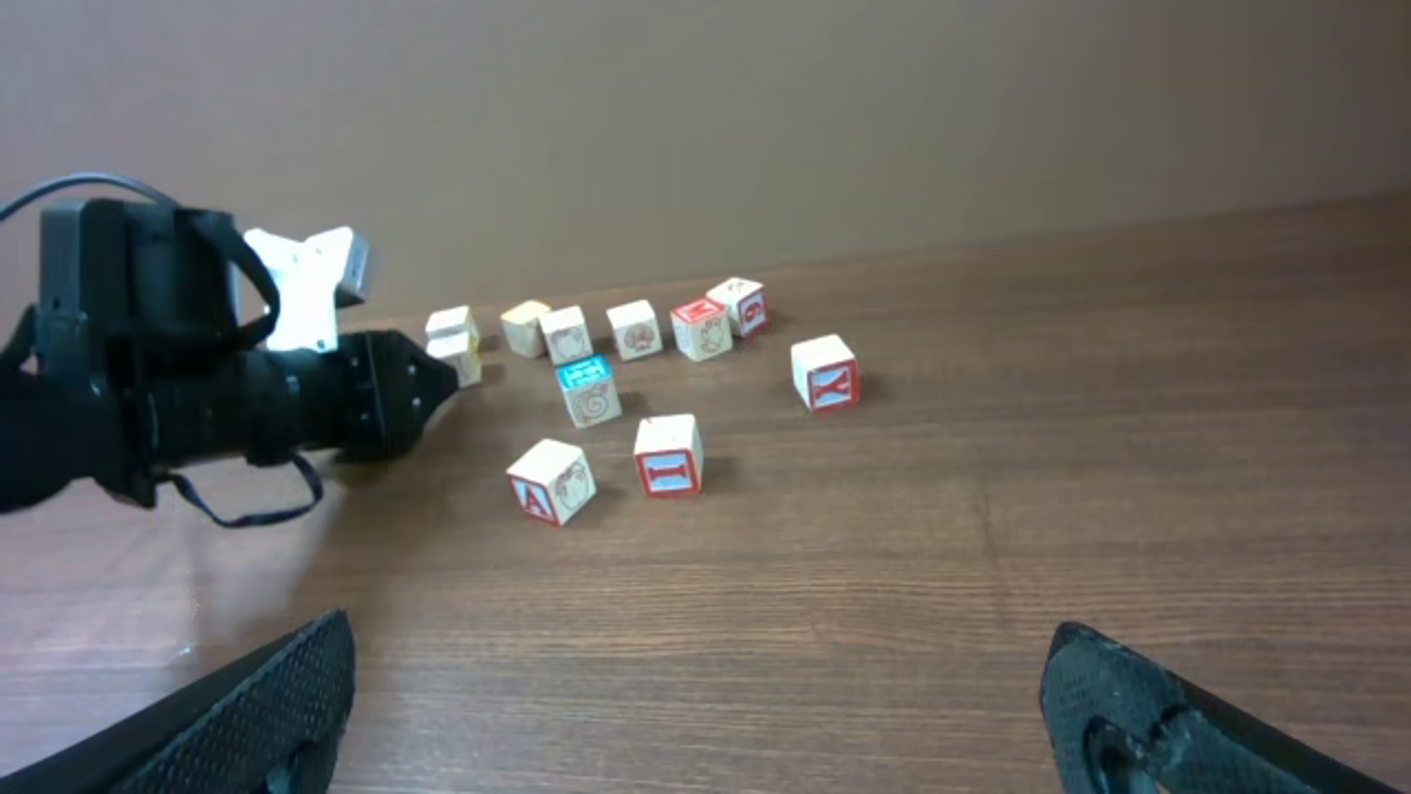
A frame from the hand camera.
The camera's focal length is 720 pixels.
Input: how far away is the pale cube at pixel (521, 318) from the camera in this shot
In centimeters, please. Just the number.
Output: 52.7
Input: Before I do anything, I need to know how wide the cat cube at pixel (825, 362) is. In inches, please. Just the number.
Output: 1.4
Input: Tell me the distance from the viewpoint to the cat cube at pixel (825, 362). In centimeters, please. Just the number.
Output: 40.0
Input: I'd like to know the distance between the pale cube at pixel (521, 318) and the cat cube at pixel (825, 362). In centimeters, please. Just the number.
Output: 24.1
